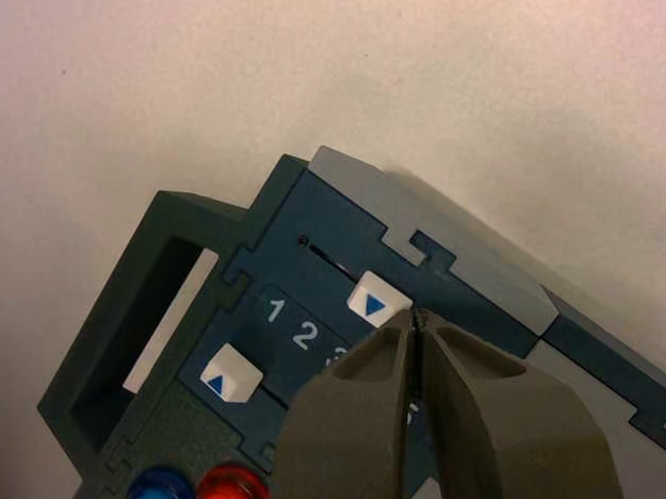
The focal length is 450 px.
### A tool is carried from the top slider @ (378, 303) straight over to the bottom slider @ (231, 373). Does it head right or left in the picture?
left

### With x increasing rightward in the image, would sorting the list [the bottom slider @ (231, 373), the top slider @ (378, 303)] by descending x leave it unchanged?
no

